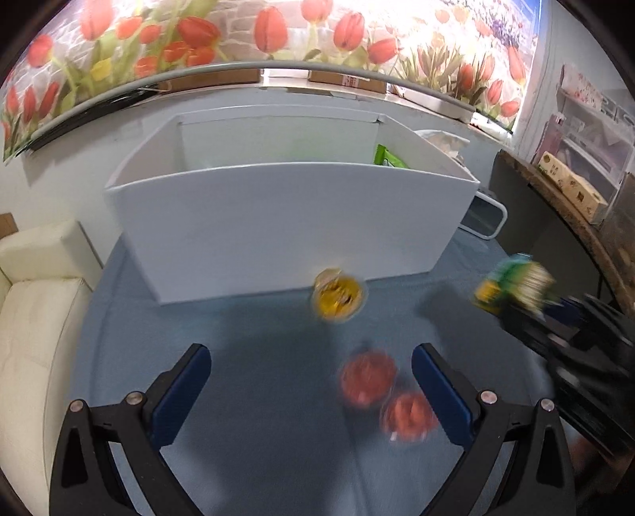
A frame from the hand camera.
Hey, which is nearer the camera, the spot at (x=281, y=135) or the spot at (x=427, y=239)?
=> spot at (x=427, y=239)
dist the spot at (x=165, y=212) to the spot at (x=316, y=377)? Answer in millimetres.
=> 155
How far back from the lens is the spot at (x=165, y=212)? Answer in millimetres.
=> 127
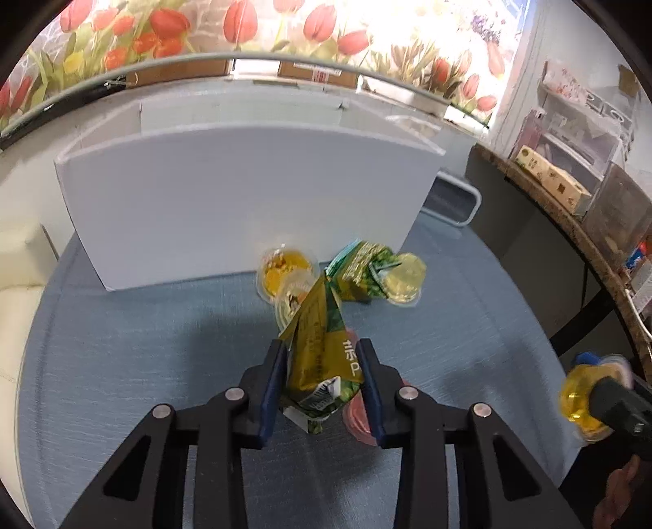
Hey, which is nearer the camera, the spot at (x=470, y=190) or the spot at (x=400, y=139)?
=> spot at (x=400, y=139)
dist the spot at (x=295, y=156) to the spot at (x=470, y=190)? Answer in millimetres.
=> 289
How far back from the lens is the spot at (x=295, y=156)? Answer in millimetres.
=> 138
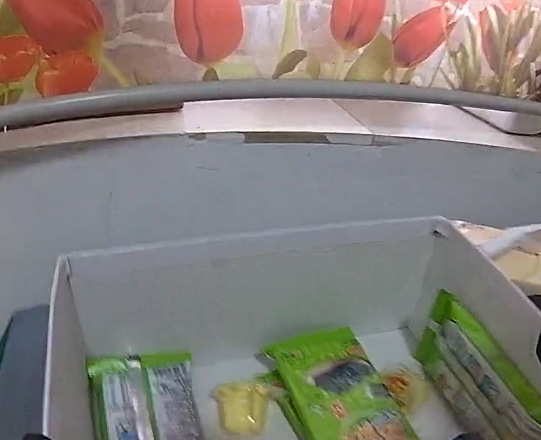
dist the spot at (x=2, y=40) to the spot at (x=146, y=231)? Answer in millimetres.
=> 251
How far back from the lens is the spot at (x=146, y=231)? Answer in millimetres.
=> 486
